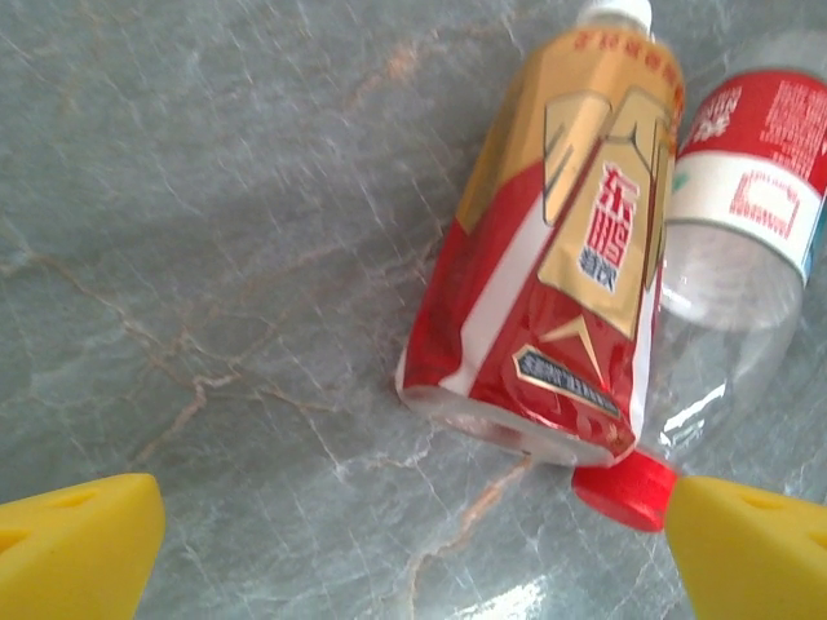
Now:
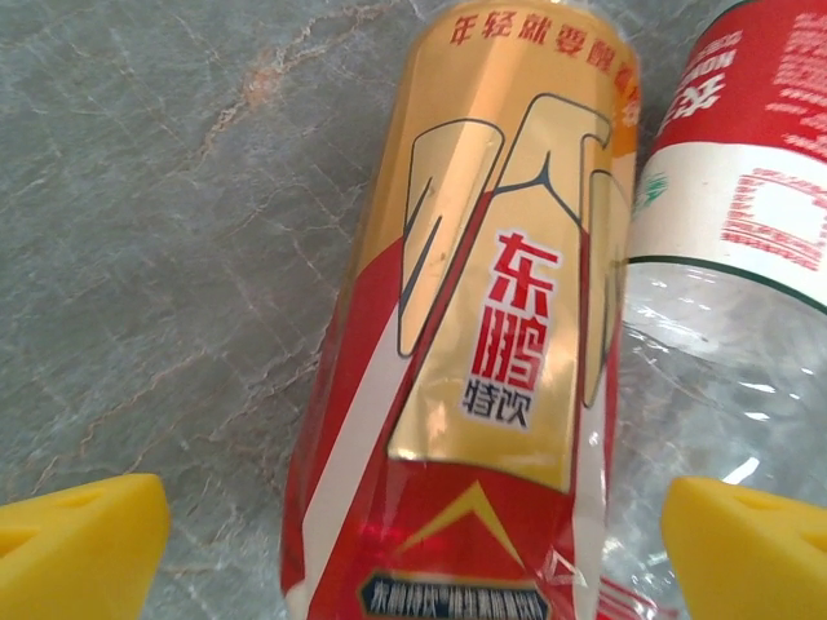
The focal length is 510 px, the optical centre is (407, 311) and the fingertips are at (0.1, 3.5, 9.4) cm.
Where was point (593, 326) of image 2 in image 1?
[654, 240]
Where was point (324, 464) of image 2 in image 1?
[487, 282]
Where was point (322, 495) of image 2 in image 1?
[487, 300]
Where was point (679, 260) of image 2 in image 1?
[699, 222]
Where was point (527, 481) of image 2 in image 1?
[610, 325]
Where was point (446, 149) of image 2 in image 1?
[573, 107]
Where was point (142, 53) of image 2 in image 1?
[318, 22]
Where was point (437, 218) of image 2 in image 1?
[569, 146]
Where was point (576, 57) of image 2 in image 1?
[656, 72]
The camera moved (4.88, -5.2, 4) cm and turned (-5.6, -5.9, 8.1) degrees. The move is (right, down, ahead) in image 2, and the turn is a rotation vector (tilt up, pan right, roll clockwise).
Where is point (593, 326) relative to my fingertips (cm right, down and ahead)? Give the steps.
In image 1: (654, 240)
Lens distortion: small
Without the rotation = (654, 240) rotated by (5.6, 5.9, -8.1) degrees = (712, 142)
Disparity in y = 142 − 326 = -184 px
Pixels from centre = 142 − 311 = -169 px
Depth = (focal length × move down − pixels from centre × move ahead) / disparity = (510 × (-5.2) − (-169) × 4) / (-184) = (-2652 − (-676)) / (-184) = -1976 / (-184) = 10.7 cm
Right of the camera = (x − centre x) × depth / focal length = (593 − 407) × 10.7 / 510 = 3.9 cm
Down from the camera = (y − centre y) × depth / focal length = (326 − 311) × 10.7 / 510 = 0.3 cm
From the fingertips = (right, down, depth) − fingertips = (3.9, 0.3, 10.7) − (0.1, 3.5, 9.4) = (3.8, -3.2, 1.3) cm
Between the fingers? no
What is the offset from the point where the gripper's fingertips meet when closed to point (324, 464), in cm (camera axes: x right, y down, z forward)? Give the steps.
In image 1: (487, 282)
Lens distortion: small
Without the rotation = (487, 282) rotated by (5.6, 5.9, -8.1) degrees = (534, 215)
Disparity in y = 215 − 464 = -249 px
Pixels from centre = 215 − 311 = -96 px
Depth = (focal length × move down − pixels from centre × move ahead) / disparity = (510 × (-5.2) − (-96) × 4) / (-249) = (-2652 − (-384)) / (-249) = -2268 / (-249) = 9.1 cm
Right of the camera = (x − centre x) × depth / focal length = (324 − 407) × 9.1 / 510 = -1.5 cm
Down from the camera = (y − centre y) × depth / focal length = (464 − 311) × 9.1 / 510 = 2.7 cm
From the fingertips = (right, down, depth) − fingertips = (-1.5, 2.7, 9.1) − (0.1, 3.5, 9.4) = (-1.6, -0.8, -0.3) cm
Between the fingers? yes
